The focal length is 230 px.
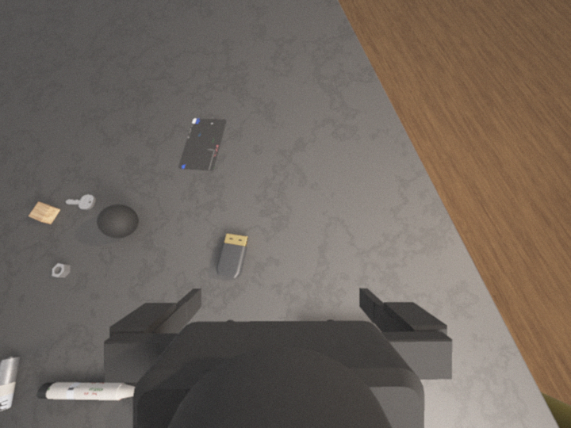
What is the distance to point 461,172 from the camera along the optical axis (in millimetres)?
1082

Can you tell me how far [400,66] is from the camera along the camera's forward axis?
1.321m

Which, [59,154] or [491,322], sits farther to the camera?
[59,154]

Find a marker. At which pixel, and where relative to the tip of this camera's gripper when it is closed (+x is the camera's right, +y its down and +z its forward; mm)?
(85,391), offset (-206, 136, 106)

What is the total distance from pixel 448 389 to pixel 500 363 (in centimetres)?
5.4

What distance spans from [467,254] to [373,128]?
18.6cm

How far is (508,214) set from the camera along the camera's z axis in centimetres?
99.7

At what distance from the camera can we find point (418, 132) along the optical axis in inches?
46.29

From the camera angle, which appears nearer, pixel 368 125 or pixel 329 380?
pixel 329 380

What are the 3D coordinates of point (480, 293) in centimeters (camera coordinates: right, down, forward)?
(19.5, 8.0, 23.2)

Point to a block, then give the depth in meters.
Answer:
[44, 212], 0.323 meters

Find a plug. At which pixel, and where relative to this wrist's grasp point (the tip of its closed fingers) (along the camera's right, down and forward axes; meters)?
(232, 256), offset (-0.058, 0.000, 0.132)

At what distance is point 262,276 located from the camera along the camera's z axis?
10.52 inches

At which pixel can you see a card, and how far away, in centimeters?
[202, 144], 33.7 centimeters

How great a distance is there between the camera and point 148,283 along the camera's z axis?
283 mm

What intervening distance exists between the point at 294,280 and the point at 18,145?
515 millimetres

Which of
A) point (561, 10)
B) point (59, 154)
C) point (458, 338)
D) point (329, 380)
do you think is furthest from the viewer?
point (561, 10)

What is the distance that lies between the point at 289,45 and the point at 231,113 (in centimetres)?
15.3

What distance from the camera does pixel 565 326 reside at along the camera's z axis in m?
0.852

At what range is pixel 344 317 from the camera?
24.2 centimetres

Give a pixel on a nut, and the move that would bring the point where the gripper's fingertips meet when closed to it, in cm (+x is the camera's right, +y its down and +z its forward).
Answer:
(61, 270), offset (-28.3, 2.4, 16.0)

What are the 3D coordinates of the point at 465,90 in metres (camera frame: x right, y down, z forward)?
(0.940, -0.646, 1.214)

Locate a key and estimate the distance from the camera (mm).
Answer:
(84,202), 330 mm
